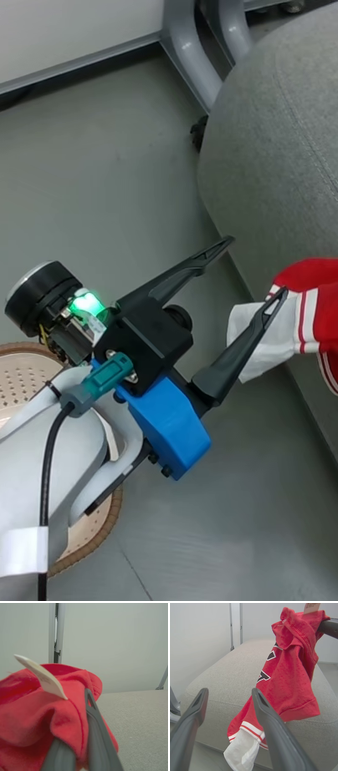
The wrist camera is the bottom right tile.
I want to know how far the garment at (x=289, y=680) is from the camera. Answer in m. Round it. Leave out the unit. 0.17
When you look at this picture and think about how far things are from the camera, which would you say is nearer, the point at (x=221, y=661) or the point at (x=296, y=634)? point at (x=296, y=634)
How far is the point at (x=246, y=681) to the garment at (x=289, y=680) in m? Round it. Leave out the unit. 0.25
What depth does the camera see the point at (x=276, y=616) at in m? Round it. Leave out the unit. 1.16
